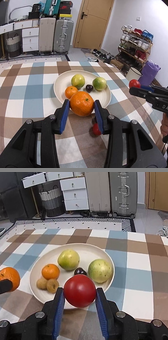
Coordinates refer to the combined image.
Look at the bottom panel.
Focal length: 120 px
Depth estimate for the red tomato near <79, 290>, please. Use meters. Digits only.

0.114

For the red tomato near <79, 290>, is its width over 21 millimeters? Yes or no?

yes

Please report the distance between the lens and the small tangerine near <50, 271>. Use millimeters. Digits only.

293

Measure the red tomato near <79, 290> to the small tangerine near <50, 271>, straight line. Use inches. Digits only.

7.6

